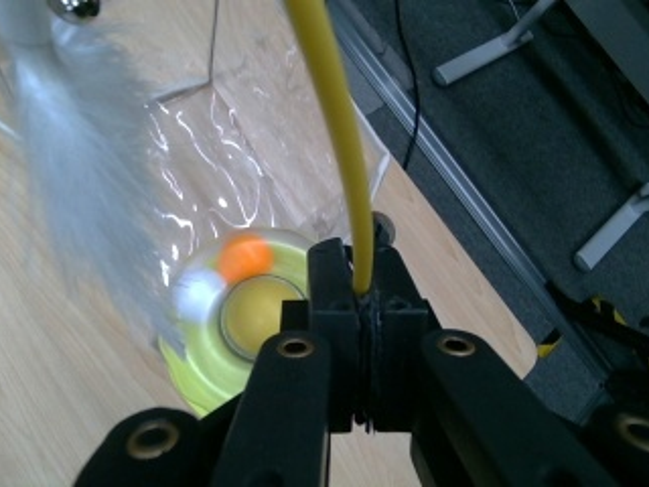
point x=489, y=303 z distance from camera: 548 mm.
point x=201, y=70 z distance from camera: 507 mm.
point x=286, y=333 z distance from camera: 78 mm.
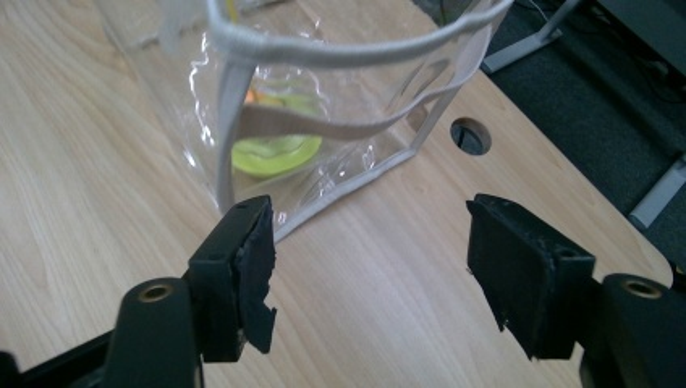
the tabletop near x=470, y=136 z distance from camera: 389 mm.
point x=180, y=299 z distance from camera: 63 mm.
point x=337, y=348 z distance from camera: 274 mm.
